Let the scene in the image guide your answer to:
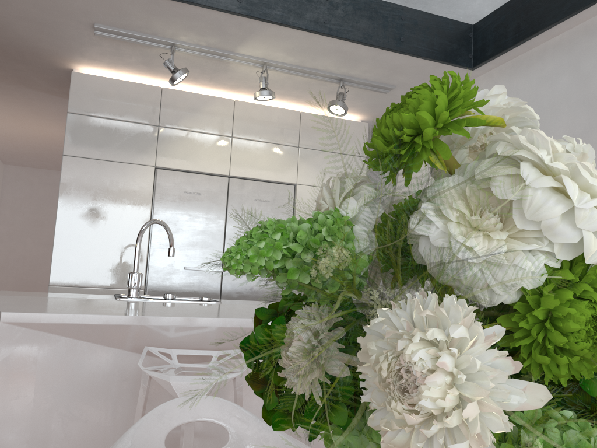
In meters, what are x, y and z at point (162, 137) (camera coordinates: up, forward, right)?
(0.65, 3.90, -1.03)

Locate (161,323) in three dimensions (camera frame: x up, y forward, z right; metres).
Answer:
(-0.37, 1.94, -0.51)

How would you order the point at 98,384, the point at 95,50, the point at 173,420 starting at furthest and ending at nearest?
1. the point at 95,50
2. the point at 98,384
3. the point at 173,420

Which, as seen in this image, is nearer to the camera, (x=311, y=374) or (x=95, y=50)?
(x=311, y=374)

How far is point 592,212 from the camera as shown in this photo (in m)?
0.27

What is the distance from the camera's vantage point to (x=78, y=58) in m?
3.65

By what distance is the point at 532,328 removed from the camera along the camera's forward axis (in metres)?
0.29

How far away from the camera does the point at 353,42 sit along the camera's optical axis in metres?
3.16

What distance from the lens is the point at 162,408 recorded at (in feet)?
4.31

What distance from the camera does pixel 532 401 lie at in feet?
0.75

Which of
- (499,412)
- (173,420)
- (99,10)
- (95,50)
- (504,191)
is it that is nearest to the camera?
(499,412)

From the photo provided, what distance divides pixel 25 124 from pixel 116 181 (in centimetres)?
237

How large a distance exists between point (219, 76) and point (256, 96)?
54 cm

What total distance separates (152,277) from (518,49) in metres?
2.89

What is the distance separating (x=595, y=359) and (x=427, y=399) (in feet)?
0.40

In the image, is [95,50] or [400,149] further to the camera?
[95,50]

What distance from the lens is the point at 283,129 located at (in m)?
4.24

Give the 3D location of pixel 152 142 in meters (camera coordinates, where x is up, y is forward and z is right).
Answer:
(0.61, 3.87, -1.09)

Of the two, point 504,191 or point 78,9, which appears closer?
point 504,191

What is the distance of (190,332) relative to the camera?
1990 millimetres

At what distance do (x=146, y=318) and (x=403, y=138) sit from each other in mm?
1784

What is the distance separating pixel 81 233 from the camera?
3640 mm

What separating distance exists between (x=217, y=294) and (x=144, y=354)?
212 centimetres
